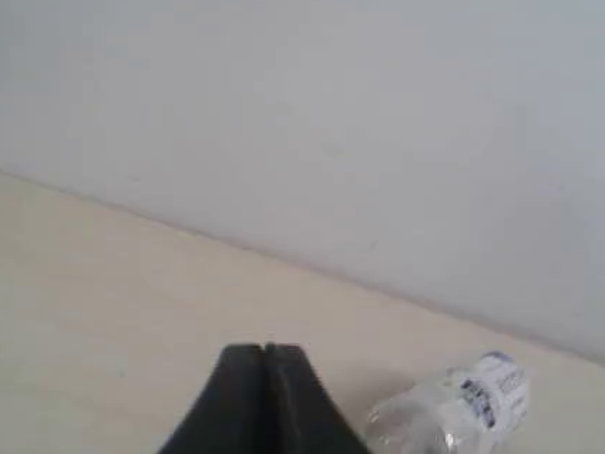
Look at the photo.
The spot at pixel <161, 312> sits 0.538 m from the camera.
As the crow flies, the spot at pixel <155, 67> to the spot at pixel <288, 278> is 0.235 m.
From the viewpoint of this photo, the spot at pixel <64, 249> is 0.570 m away.
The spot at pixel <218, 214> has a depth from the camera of 0.722 m.
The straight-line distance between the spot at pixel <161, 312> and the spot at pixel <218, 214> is 0.202 m.
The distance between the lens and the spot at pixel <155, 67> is 0.650 m.
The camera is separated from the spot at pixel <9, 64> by 0.642 m.
